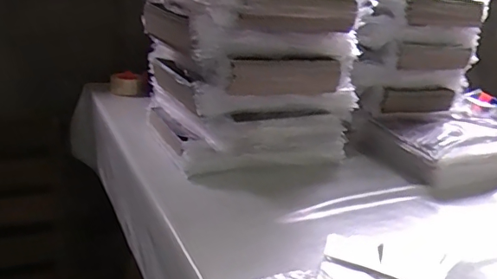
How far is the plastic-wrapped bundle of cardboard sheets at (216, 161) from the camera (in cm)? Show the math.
Edge pixels: (148, 122), (345, 155)
Real size ~ 47.7 cm
Size in pixels = sqrt((345 - 148)**2 + (155 - 122)**2) = 200 px
Focal length ~ 490 px
Distance from the camera = focal length * real size / size in pixels = 490 * 47.7 / 200 = 116.9 cm
